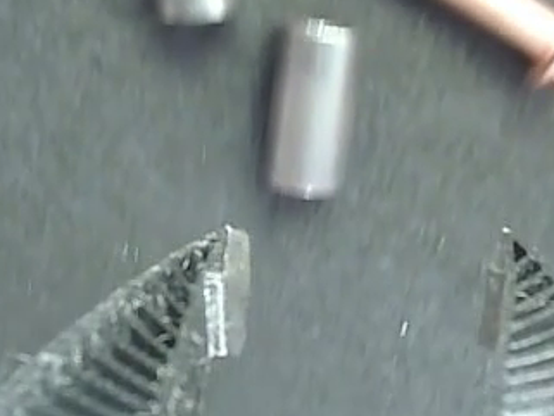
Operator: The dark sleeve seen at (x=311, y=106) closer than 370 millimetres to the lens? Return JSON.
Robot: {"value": true}
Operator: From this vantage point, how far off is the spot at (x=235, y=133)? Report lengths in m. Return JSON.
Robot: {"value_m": 0.180}
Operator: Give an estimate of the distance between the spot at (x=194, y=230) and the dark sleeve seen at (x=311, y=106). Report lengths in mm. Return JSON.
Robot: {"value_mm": 41}
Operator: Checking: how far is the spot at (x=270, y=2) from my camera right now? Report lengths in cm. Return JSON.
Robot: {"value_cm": 17.1}
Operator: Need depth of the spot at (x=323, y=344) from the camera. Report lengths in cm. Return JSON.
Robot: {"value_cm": 19.6}
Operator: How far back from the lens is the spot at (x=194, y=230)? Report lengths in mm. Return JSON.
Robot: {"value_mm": 186}
